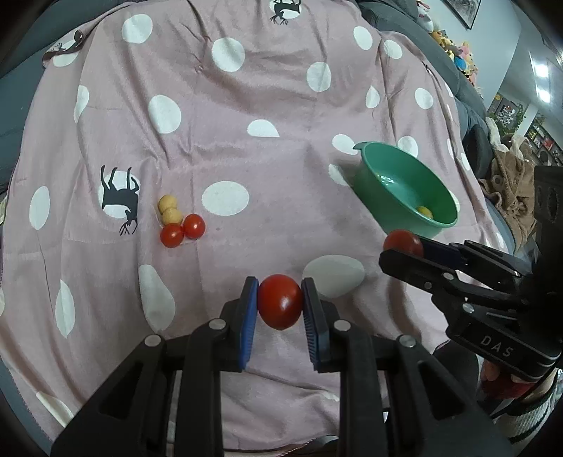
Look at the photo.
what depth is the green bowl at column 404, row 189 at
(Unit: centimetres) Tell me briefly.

Along the camera's viewing axis, the green bowl at column 404, row 189 is 40.3 centimetres out.

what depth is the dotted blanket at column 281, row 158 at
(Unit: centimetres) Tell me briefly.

Along the camera's viewing axis, the dotted blanket at column 281, row 158 is 36.6 centimetres out.

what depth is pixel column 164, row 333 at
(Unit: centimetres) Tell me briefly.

Along the camera's viewing axis, pixel column 164, row 333 is 14.6 centimetres out.

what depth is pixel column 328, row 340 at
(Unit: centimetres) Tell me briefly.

Along the camera's viewing axis, pixel column 328, row 340 is 7.2 centimetres out.

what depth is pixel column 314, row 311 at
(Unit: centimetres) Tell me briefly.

Along the camera's viewing axis, pixel column 314, row 311 is 8.8 centimetres out.

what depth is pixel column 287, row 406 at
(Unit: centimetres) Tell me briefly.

Along the camera's viewing axis, pixel column 287, row 406 is 13.3 centimetres out.

